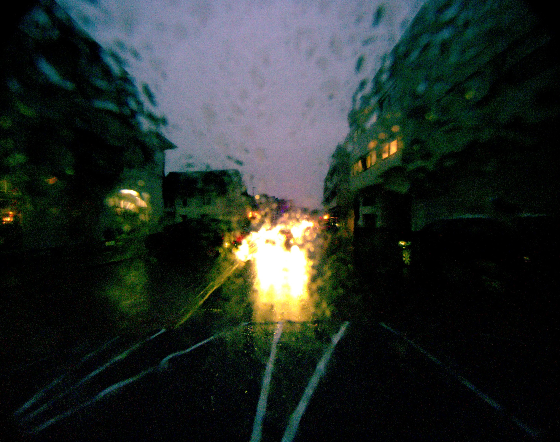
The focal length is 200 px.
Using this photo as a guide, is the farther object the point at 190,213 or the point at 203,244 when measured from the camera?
the point at 190,213

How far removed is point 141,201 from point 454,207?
55.1 ft

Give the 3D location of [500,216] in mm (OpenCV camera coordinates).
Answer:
(7423, -228, 6667)

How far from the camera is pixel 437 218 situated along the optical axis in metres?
9.36

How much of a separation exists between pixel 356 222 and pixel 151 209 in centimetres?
1905

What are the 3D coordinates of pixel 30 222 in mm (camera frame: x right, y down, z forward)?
(-8464, -27, 6644)

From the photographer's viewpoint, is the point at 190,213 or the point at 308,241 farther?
the point at 190,213

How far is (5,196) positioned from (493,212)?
16.8m

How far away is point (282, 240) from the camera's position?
1487 centimetres

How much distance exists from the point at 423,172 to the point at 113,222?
16161mm

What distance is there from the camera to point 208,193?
93.3ft

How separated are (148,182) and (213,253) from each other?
329 inches

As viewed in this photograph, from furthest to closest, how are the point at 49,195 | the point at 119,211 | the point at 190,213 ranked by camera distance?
the point at 190,213 → the point at 119,211 → the point at 49,195

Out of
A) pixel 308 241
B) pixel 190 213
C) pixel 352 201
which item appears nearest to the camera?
pixel 308 241

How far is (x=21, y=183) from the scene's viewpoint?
20.9 ft

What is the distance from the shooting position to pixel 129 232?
12.7m

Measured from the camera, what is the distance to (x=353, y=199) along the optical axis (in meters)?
23.2

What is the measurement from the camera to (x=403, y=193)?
47.1ft

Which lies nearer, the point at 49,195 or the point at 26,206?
the point at 26,206

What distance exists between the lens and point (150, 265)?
744cm

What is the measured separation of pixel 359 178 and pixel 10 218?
61.6 feet

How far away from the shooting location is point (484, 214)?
716 cm

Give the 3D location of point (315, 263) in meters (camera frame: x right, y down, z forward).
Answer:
(1.40, 1.62, 8.00)
